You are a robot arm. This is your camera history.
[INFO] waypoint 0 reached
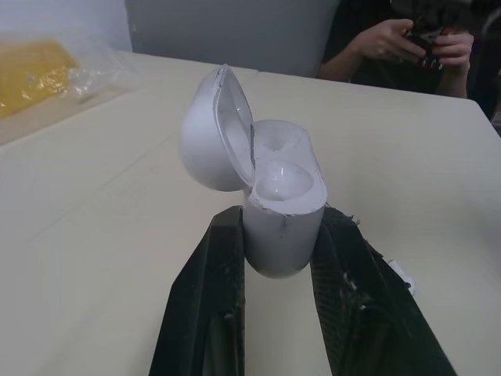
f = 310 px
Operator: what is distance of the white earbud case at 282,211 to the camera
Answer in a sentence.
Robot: Measured from the camera, the white earbud case at 282,211 is 7.0 centimetres away.
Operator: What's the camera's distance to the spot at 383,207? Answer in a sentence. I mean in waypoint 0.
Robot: Looking through the camera, the spot at 383,207 is about 25.5 centimetres away.
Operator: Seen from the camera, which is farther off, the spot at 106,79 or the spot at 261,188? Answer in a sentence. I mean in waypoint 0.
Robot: Looking at the spot at 106,79 and the spot at 261,188, the one further back is the spot at 106,79.
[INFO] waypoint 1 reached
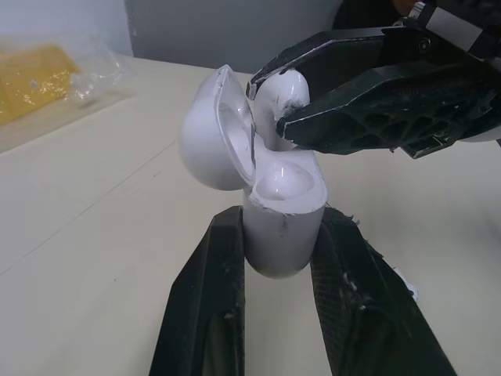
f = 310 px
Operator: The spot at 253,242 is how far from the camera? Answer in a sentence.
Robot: The distance between the lens and the spot at 253,242 is 7.6 centimetres.
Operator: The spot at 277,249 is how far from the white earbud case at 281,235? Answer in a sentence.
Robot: Between the white earbud case at 281,235 and the spot at 277,249, the distance is 0.5 centimetres.
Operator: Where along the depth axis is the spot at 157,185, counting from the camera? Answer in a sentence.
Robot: The camera sees the spot at 157,185 at a depth of 29.2 centimetres.
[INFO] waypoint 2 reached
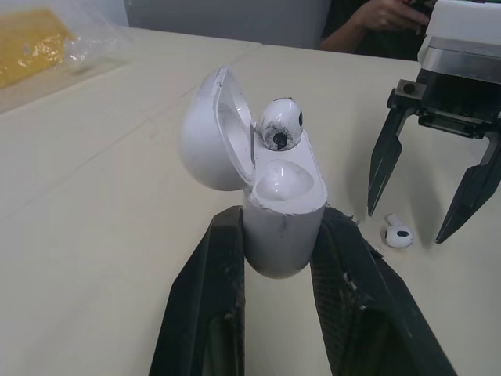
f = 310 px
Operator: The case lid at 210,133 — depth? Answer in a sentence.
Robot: The distance between the camera and the case lid at 210,133 comes out to 6.4 centimetres.
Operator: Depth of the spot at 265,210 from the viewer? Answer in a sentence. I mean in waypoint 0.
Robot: The distance between the lens and the spot at 265,210 is 7.1 centimetres.
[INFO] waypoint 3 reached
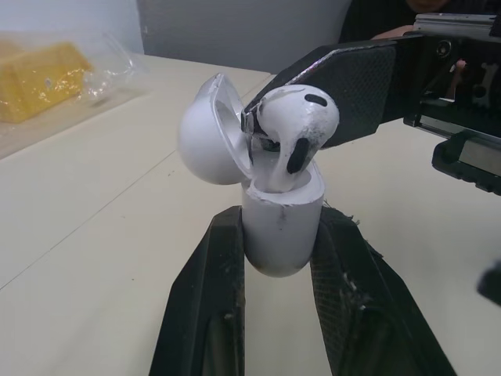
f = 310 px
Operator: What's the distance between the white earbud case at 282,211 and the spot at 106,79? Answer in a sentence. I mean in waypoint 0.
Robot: The distance of the white earbud case at 282,211 from the spot at 106,79 is about 50.0 centimetres.
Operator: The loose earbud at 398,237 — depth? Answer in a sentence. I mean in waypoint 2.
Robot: The estimated depth of the loose earbud at 398,237 from the camera is 20.1 centimetres.
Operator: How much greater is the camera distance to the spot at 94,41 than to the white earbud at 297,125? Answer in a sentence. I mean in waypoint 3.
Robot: Taking the white earbud at 297,125 as the reference, the spot at 94,41 is farther away by 39.8 centimetres.
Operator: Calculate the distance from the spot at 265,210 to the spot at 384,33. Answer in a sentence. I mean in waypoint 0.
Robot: The spot at 265,210 and the spot at 384,33 sit about 65.3 centimetres from each other.
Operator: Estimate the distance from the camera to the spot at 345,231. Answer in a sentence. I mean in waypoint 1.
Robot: The spot at 345,231 has a depth from the camera of 7.2 centimetres.
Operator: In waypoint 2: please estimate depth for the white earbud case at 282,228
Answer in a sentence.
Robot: The range from the camera to the white earbud case at 282,228 is 7.1 centimetres.
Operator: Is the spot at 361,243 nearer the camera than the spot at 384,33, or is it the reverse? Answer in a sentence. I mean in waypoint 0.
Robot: Of the spot at 384,33 and the spot at 361,243, the one nearer the lens is the spot at 361,243.
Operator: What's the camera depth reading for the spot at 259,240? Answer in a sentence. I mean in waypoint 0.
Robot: The camera depth at the spot at 259,240 is 7.7 centimetres.
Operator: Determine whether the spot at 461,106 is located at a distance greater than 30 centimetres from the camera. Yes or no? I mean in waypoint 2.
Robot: no
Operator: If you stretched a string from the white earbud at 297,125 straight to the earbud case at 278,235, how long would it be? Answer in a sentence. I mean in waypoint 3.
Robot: The distance from the white earbud at 297,125 to the earbud case at 278,235 is 2.7 centimetres.
